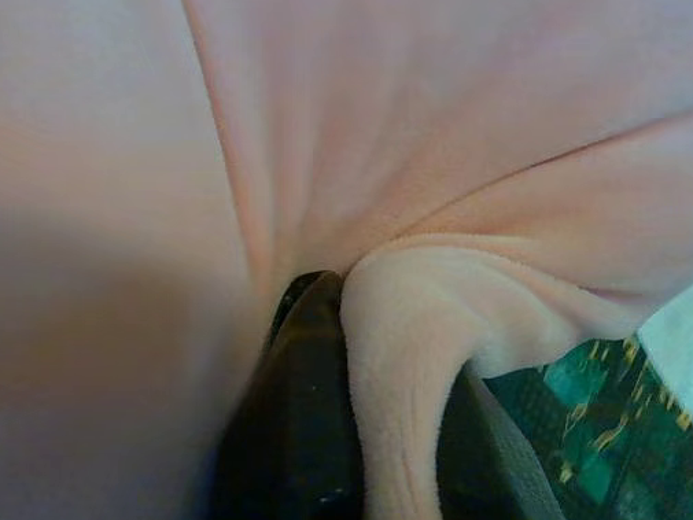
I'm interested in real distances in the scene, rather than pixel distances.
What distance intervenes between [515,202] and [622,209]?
0.055 feet

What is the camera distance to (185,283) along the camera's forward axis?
6.7 centimetres

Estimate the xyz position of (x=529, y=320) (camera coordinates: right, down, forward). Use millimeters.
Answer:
(27, 9, 84)

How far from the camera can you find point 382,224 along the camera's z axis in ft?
0.279

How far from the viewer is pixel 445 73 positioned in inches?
3.23

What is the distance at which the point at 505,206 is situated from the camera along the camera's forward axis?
0.088 metres

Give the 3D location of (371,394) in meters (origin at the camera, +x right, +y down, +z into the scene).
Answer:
(0.003, 0.015, 0.062)

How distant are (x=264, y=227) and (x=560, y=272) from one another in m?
0.046

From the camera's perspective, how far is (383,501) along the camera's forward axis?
5.6cm

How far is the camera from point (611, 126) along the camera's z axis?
3.44 inches

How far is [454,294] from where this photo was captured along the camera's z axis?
75mm

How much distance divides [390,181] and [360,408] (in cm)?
3.7

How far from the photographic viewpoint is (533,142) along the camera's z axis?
0.088 m

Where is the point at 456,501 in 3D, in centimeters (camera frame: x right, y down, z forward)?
(1.1, 2.4, 5.6)

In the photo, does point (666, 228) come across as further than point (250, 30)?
Yes

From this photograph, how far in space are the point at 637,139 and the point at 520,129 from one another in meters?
0.018

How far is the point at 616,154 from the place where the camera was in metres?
0.088

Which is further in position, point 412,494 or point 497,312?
point 497,312

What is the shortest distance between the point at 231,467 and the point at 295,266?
31mm

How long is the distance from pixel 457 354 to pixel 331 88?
40 millimetres

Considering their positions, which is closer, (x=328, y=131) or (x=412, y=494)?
(x=412, y=494)
